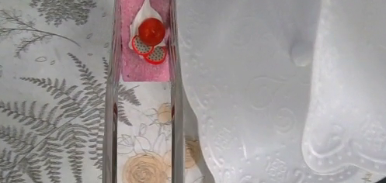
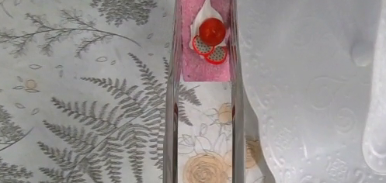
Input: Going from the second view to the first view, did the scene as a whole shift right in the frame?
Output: No
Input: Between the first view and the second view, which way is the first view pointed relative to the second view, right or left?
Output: Right
